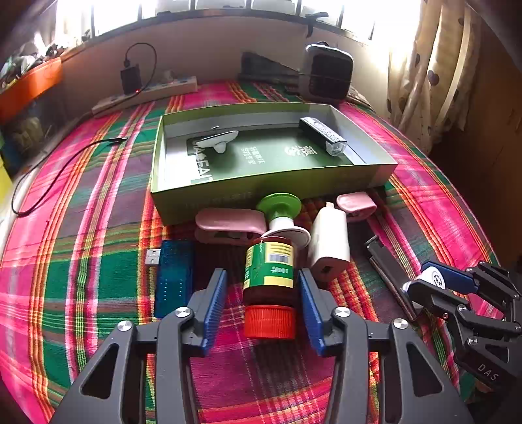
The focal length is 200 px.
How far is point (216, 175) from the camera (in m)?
0.181
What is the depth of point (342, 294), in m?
0.125
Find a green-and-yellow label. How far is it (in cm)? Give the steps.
Position in the image: (269, 265)
Opposite edges: (245, 265), (292, 265)
Size in the image = 292 − 245 = 47 px
Actual size ≈ 2.5 cm
Distance = focal length × actual size / size in the image = 200 × 2.5 / 47 = 10.6 cm
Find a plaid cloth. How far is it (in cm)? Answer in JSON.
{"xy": [258, 380], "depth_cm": 8.8}
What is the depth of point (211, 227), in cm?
12.1
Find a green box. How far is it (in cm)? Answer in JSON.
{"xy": [270, 156], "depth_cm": 20.7}
